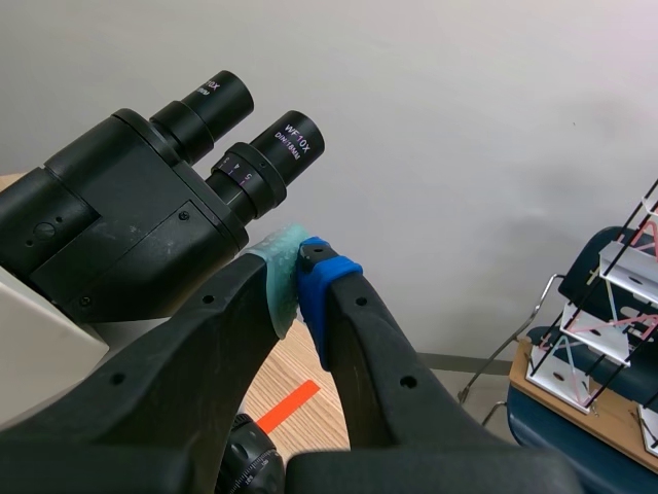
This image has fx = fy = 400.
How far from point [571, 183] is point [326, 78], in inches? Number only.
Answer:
29.0
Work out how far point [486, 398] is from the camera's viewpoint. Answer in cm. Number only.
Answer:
149.8
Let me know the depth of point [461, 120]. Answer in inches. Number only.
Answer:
39.6
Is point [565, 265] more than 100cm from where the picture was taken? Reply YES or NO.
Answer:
YES
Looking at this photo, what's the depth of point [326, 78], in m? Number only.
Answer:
0.938
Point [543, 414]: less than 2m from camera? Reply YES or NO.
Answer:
YES
